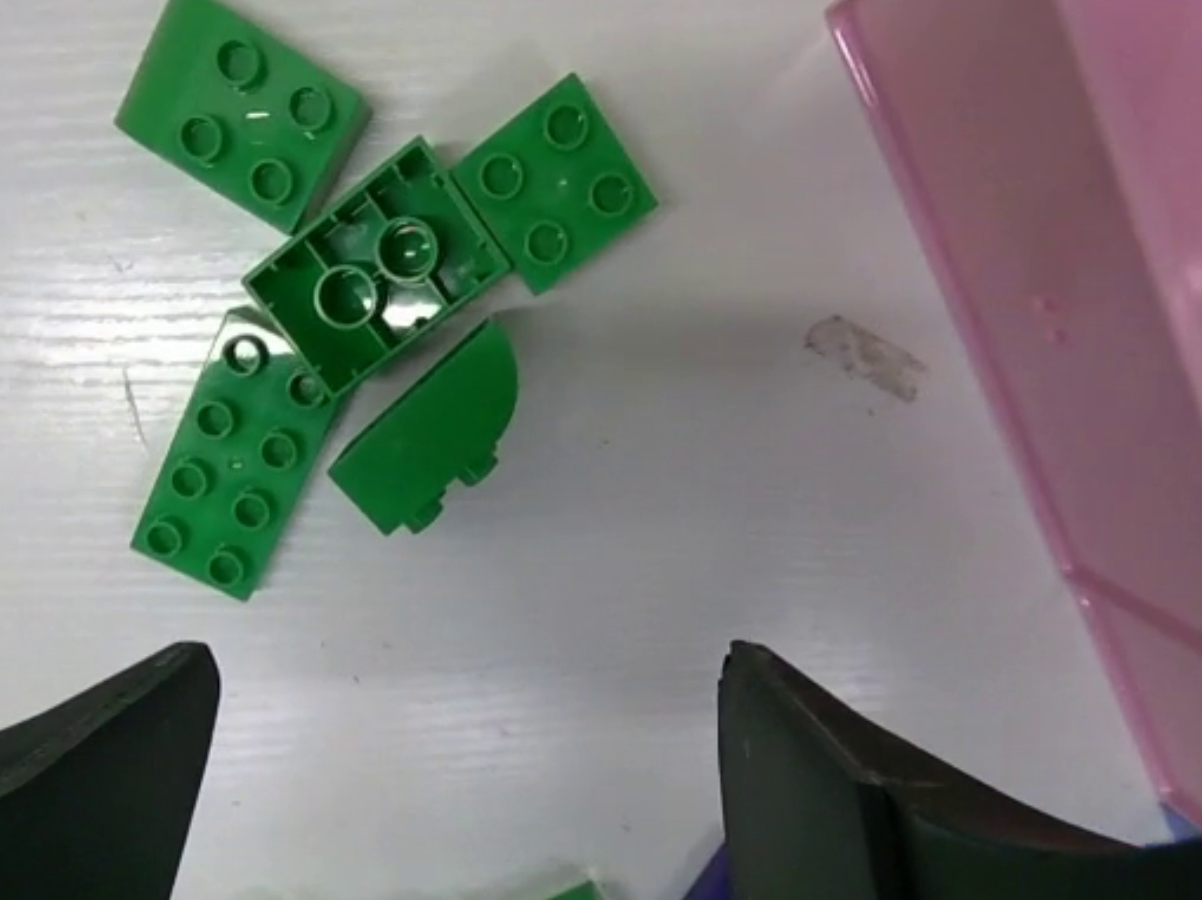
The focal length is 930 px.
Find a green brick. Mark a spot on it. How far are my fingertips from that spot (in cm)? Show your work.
Where the fingertips would meet: at (434, 672), depth: about 14.9 cm
Green brick: at (227, 105), depth: about 18.5 cm
Ahead = object depth - fingertip depth = 18.5 - 14.9 = 3.6 cm
Right of the fingertips: about -4.3 cm
Down from the fingertips: about -11.0 cm
Total distance = sqrt(ahead^2 + right^2 + down^2) = sqrt(3.6^2 + (-4.3)^2 + (-11.0)^2) = 12.3 cm
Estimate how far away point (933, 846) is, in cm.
7.4
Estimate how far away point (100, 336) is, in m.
0.22
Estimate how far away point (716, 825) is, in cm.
25.5
